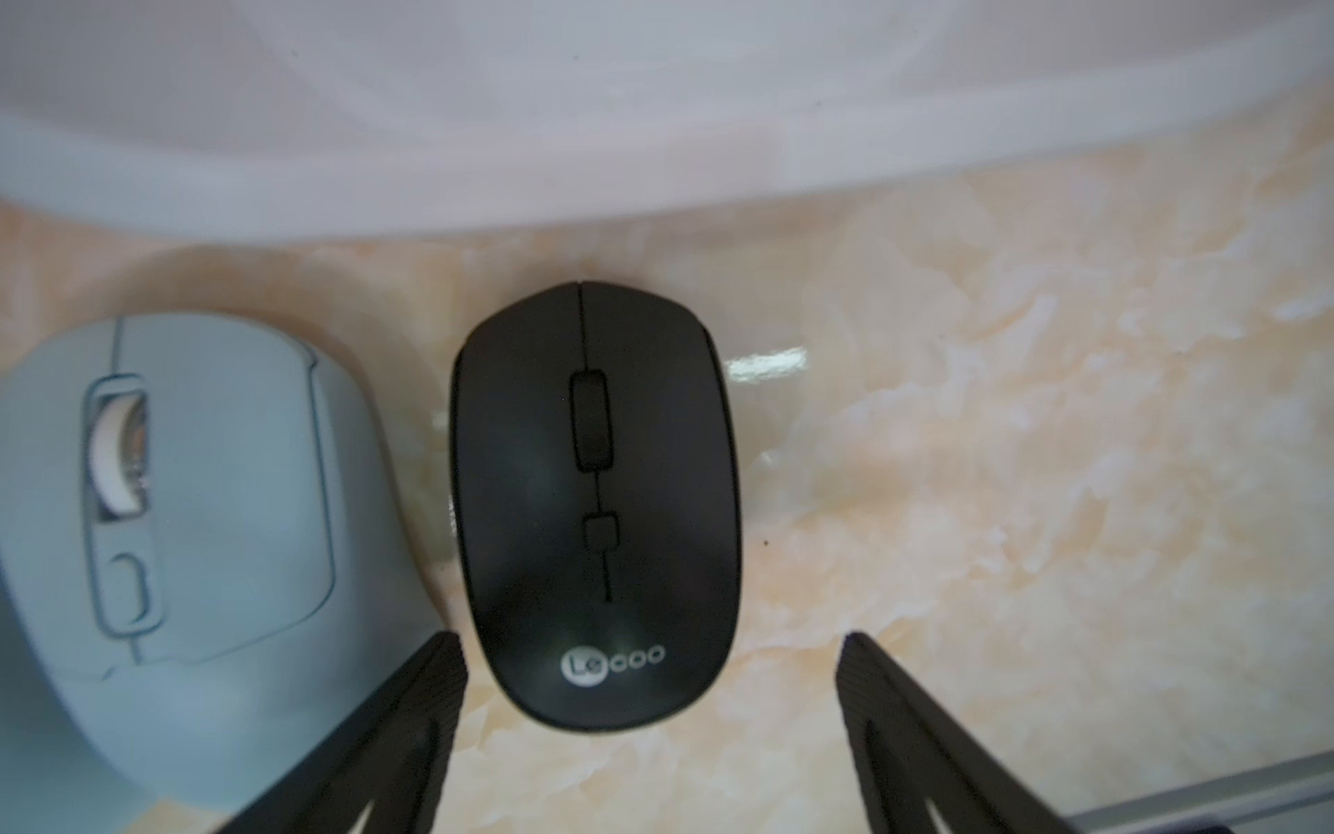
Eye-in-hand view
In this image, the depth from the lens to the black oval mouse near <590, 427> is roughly 8.7 cm.
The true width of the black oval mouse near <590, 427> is 5.5 cm.
